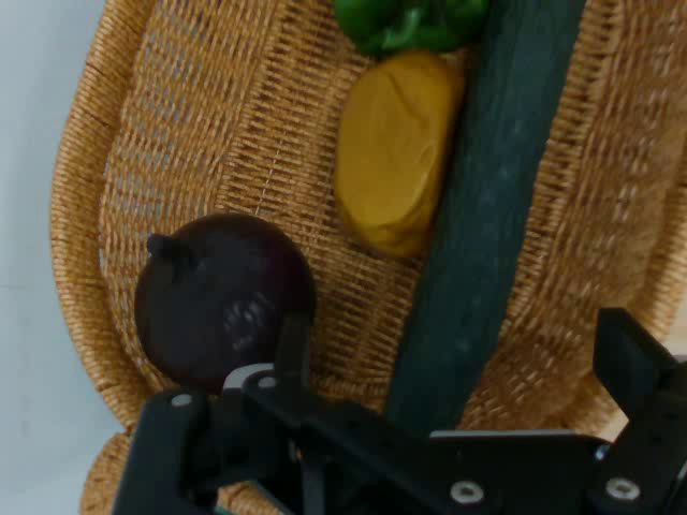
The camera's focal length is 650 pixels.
The z-distance from the camera to the surface at <321, 420> is 11.8 cm.
The green pepper @ <408, 21> appears at a camera distance of 27.2 cm.
Of the yellow vegetable @ <395, 149> and the basket @ <181, 128>, the shallower in depth is the yellow vegetable.
Of the surface at <557, 437> and the dark purple round vegetable @ <221, 299>, the one farther from the camera is the dark purple round vegetable @ <221, 299>.
In the comparison between the surface at <18, 284> and the long dark green cucumber @ <490, 215>, the closer to the camera is the long dark green cucumber @ <490, 215>.
The distance between the lens and the surface at <75, 322> is 28.6 cm.
The Euclidean distance from the green pepper @ <408, 21> to the dark purple round vegetable @ <221, 299> measures 13.9 cm.
The surface at <19, 179> appears at a camera distance of 39.4 cm.
